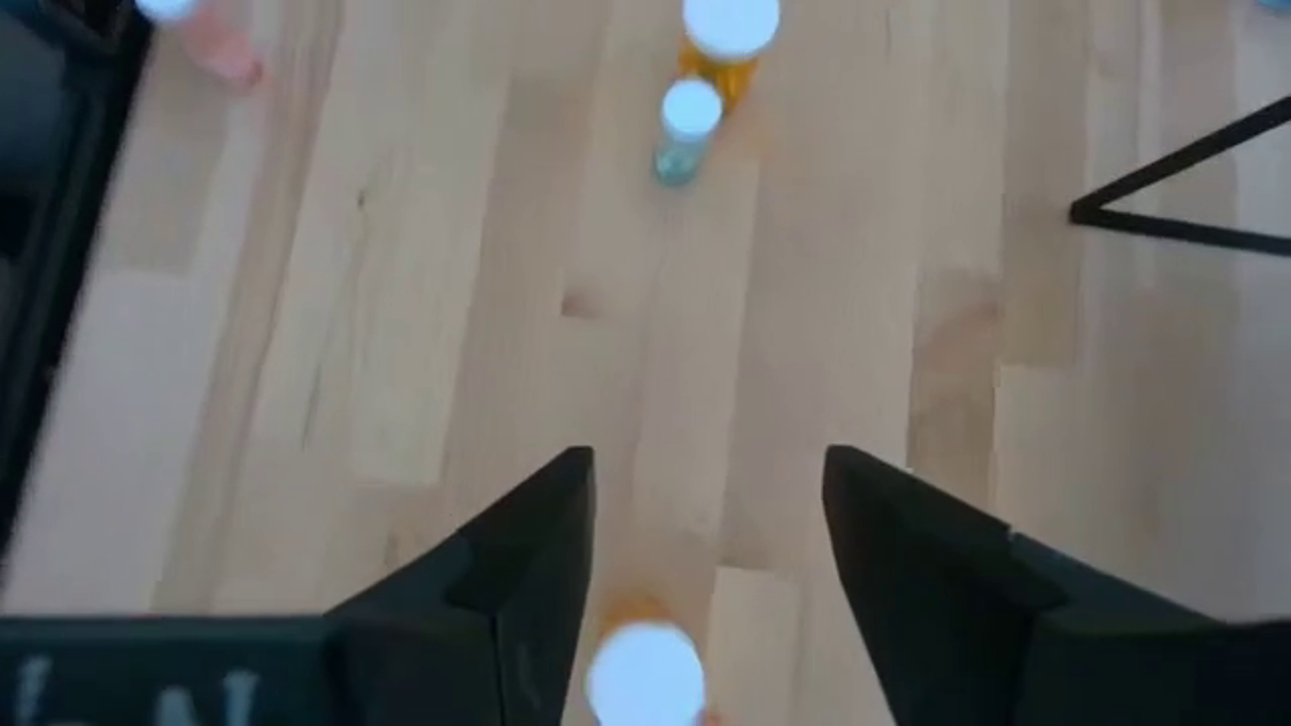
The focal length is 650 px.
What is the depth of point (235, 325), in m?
0.325
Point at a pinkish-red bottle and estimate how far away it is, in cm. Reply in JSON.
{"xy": [216, 43], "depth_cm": 31.1}
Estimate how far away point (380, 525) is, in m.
0.315
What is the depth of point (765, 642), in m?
0.320
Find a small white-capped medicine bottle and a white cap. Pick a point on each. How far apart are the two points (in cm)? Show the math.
Small white-capped medicine bottle: pixel (692, 99), depth ≈ 29.4 cm
White cap: pixel (648, 668), depth ≈ 25.1 cm
Gap across the image ≈ 23.8 cm
Depth gap = 29.4 − 25.1 = 4.3 cm
Total distance = √(gap across the image² + depth gap²) = √(23.8² + 4.3²) = 24.2 cm
